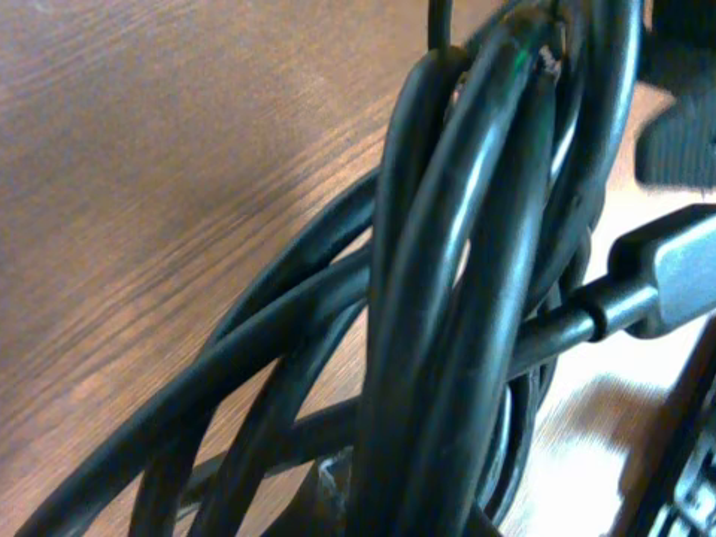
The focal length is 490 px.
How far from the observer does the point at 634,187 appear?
0.42 m

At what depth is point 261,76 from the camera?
14.53 inches

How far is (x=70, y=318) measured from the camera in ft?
0.96

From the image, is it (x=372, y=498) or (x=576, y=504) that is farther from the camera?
(x=576, y=504)

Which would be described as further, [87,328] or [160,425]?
[87,328]

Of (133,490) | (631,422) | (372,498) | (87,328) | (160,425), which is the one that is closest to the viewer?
(372,498)

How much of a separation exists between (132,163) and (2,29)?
124 millimetres

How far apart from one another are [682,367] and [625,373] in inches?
2.35

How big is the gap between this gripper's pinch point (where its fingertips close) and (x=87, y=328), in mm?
255

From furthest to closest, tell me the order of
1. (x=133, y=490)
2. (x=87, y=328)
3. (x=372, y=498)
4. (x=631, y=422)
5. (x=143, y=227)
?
(x=631, y=422), (x=143, y=227), (x=87, y=328), (x=133, y=490), (x=372, y=498)

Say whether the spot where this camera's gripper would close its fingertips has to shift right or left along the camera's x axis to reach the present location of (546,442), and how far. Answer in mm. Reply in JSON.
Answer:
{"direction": "right", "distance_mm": 128}

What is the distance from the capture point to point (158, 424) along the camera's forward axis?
92mm

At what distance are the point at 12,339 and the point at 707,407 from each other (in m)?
0.46

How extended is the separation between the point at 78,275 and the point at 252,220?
107 mm

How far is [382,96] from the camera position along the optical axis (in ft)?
1.28

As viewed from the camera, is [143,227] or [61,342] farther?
[143,227]

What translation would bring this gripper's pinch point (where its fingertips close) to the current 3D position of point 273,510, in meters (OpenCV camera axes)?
(-0.055, 0.106, 0.188)

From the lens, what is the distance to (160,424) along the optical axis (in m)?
0.09

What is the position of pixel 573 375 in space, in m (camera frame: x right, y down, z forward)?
(0.163, 0.081, 0.354)

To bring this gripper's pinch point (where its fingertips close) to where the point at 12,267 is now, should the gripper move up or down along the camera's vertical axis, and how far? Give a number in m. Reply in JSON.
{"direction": "up", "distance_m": 0.034}

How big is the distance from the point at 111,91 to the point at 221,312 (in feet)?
0.56

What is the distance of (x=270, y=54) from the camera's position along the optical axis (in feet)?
1.24

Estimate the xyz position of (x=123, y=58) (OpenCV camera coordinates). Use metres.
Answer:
(-0.162, -0.146, 0.348)

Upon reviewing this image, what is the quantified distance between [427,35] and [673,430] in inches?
14.94

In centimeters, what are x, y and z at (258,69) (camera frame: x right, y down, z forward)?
(-7.4, -15.0, 37.1)

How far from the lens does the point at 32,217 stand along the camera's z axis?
303 mm

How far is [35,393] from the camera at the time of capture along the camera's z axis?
0.28m
